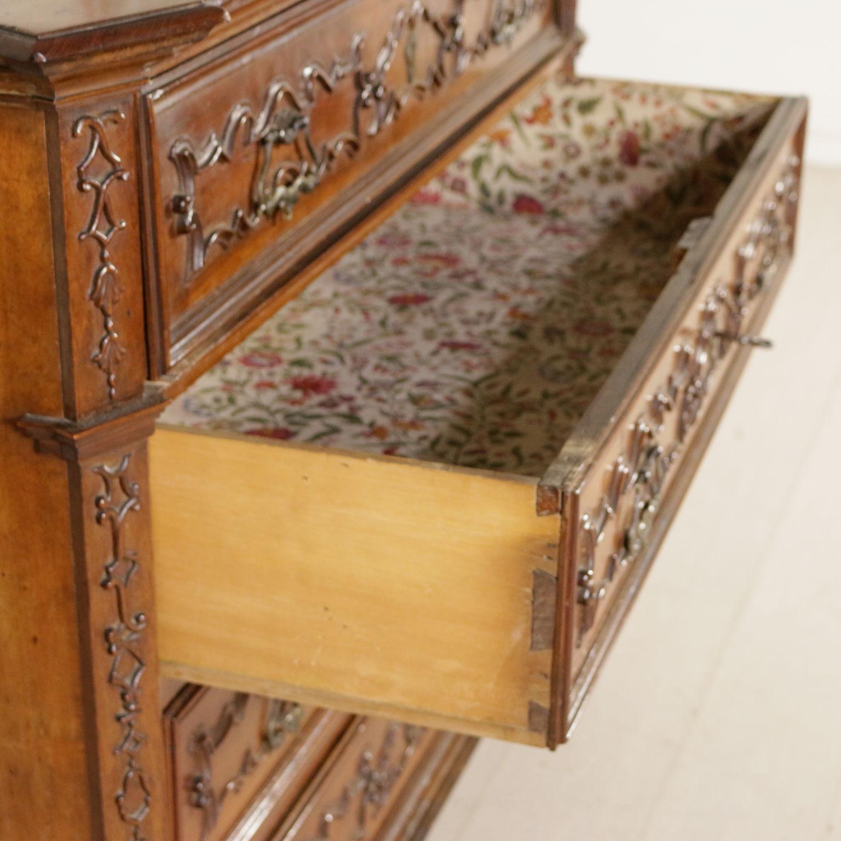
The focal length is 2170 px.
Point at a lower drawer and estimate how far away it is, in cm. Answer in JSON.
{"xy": [478, 415], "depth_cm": 231.1}
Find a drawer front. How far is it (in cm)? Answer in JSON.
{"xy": [669, 417], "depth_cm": 220.8}
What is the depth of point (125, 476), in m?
1.81
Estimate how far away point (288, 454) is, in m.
1.85
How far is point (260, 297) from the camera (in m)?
1.97
